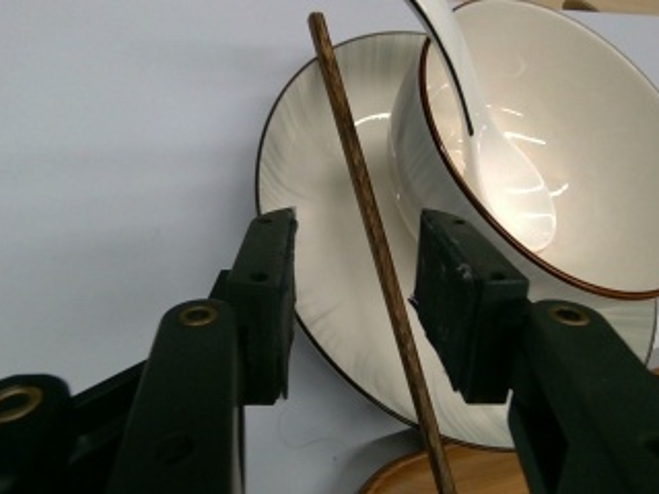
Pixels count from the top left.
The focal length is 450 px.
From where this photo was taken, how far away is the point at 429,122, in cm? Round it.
Around 13 cm.
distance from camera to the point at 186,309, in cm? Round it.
Around 7 cm.
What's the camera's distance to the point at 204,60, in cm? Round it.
Around 20 cm.
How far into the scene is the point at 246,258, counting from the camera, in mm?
Around 86 mm.
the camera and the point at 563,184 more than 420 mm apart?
No.
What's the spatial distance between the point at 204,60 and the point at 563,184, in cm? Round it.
Around 16 cm.
